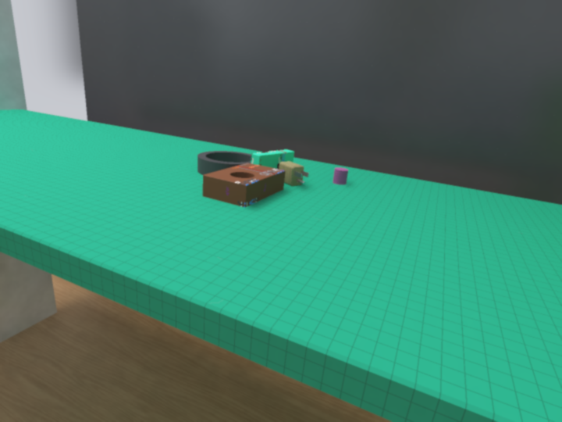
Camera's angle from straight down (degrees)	70
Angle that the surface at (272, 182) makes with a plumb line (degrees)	0
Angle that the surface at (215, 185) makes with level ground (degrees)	90
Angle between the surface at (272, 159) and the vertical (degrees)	0
